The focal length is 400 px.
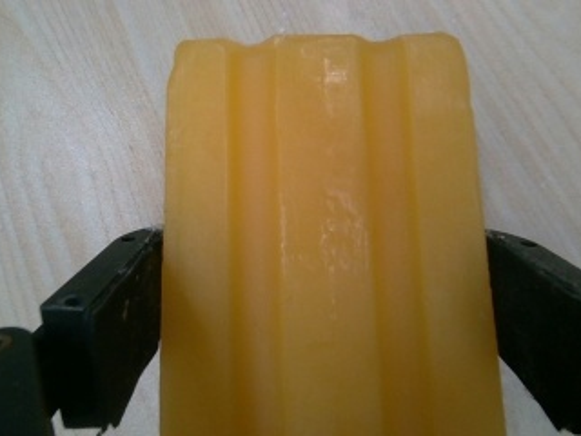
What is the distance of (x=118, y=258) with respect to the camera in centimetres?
7.6

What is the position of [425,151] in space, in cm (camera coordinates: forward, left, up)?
(8.2, -2.8, 1.4)

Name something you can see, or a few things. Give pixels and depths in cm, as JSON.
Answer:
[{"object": "ridged orange-yellow block", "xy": [324, 226], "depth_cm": 7.7}]

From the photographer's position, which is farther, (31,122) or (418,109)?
(31,122)

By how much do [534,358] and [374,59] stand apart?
0.222 ft

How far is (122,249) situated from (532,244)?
0.09 metres

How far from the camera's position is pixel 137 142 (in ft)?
0.40

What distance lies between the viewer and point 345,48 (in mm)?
85

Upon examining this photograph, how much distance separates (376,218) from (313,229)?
13 millimetres

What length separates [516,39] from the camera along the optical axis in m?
0.13

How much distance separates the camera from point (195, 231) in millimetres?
78

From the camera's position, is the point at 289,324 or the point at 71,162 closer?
the point at 289,324

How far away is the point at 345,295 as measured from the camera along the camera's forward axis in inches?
2.98

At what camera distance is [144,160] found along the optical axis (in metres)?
0.12

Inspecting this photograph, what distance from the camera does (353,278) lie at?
0.251 ft

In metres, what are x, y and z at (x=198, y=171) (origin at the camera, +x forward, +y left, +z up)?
(0.080, 0.019, 0.009)

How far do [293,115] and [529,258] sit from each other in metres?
0.05
